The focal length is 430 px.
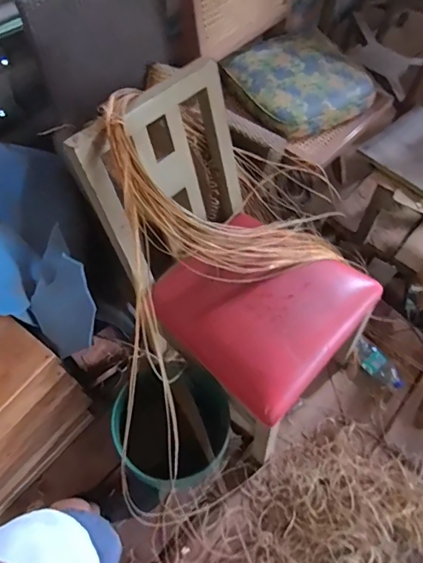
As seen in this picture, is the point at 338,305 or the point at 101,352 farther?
the point at 101,352

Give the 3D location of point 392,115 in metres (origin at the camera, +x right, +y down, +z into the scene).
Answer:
(0.664, -0.608, 1.594)

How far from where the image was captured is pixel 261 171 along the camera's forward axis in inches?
51.68

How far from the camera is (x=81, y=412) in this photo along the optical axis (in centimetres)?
125.2

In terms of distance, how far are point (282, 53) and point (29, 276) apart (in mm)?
1095

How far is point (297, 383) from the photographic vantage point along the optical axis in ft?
3.27

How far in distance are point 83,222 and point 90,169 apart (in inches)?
17.98

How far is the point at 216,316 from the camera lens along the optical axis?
3.472 feet

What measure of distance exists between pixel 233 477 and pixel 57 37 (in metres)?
1.31

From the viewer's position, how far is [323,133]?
137.3 cm

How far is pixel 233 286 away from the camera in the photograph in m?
1.06

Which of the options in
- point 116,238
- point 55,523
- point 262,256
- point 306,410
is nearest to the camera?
point 55,523

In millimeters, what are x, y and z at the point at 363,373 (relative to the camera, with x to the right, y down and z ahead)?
(503, 305, 1437)

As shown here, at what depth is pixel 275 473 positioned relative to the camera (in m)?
1.27

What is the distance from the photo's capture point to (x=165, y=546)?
3.909ft

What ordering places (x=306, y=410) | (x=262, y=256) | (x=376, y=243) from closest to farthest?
(x=262, y=256)
(x=306, y=410)
(x=376, y=243)

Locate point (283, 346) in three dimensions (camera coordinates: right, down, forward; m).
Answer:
(0.167, 0.149, 1.005)

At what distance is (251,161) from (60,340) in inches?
28.63

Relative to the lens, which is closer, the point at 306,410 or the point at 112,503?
the point at 112,503

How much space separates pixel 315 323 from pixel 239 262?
231 mm

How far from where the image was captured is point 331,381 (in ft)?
4.68

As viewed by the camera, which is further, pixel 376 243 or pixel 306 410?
pixel 376 243

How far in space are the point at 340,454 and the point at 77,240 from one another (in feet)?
3.23
